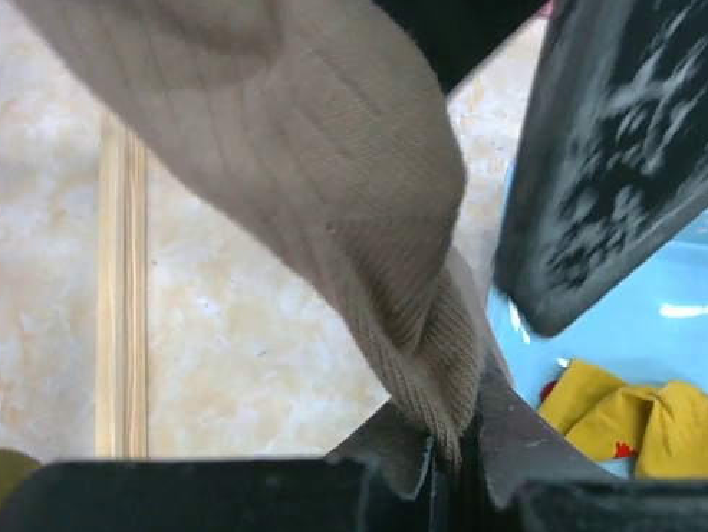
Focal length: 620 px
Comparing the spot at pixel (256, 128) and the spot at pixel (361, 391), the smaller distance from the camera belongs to the spot at pixel (256, 128).
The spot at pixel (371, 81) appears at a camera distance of 0.086 m.
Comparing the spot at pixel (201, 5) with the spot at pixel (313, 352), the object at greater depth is the spot at pixel (313, 352).
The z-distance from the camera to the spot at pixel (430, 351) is 0.095 m.
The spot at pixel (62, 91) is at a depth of 0.556 m.
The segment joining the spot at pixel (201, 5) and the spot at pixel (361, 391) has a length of 0.368 m.
